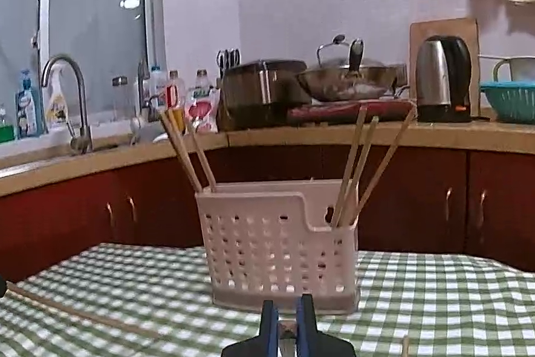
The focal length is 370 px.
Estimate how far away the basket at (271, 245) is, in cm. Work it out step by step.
Physical span: about 18.1 cm
Edge pixels: (206, 249), (356, 245)
Apparent span = sqrt((356 - 206)^2 + (249 - 245)^2) = 150 px
Depth = focal length * physical span / apparent span = 370 * 18.1 / 150 = 44.6 cm
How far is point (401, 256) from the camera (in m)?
0.596
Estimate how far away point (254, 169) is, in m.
1.080
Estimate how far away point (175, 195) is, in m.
1.024
